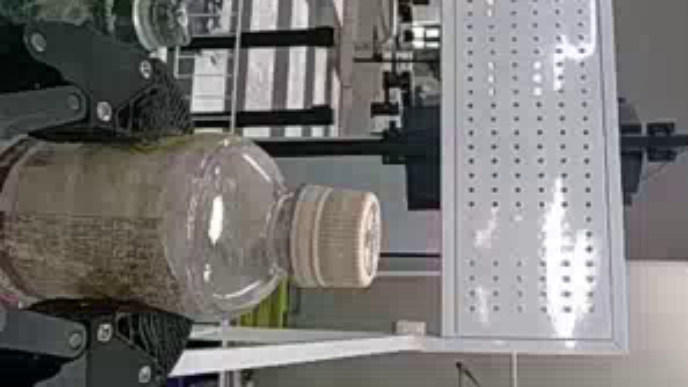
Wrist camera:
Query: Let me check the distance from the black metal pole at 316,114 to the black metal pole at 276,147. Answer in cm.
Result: The distance is about 34.4 cm.
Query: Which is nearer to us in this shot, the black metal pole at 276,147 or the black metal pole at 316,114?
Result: the black metal pole at 276,147
